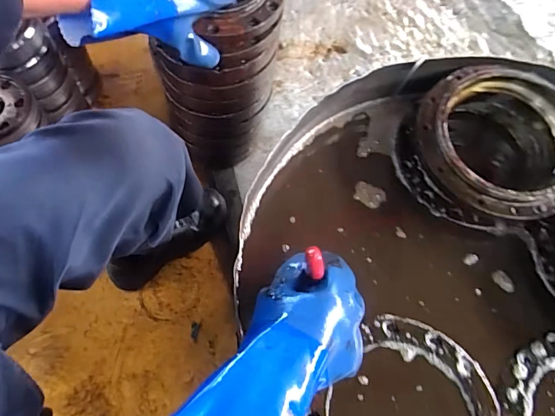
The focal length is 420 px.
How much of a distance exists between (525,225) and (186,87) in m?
0.506

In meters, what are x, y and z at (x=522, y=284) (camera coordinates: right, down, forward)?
(0.283, 0.089, 0.532)

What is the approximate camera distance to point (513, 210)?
51.3cm

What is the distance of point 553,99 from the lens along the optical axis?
1.796 feet

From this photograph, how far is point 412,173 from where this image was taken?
22.47 inches

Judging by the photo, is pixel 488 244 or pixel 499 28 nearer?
pixel 488 244

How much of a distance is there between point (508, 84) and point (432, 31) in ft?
2.097

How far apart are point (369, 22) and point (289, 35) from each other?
21.1 centimetres

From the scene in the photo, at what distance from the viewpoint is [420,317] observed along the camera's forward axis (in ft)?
1.637

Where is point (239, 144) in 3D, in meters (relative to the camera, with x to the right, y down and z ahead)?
(-0.073, -0.120, 0.802)

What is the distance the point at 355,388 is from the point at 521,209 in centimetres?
27.4

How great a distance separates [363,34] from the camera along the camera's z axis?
108.3cm

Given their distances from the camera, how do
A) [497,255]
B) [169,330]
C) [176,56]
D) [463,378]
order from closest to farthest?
[463,378]
[497,255]
[176,56]
[169,330]

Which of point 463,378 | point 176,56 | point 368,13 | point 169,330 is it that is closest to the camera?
point 463,378

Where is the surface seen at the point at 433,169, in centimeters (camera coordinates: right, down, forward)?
(18.2, -4.6, 52.7)

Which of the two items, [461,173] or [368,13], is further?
[368,13]

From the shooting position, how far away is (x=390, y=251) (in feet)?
1.743

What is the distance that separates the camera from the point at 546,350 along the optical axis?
501mm

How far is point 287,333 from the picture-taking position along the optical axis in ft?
1.072

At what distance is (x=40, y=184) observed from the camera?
37.1cm

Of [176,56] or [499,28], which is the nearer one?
[176,56]

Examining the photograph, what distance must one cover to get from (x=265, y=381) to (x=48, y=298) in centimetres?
25.9

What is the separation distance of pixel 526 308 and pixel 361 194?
22.3 cm
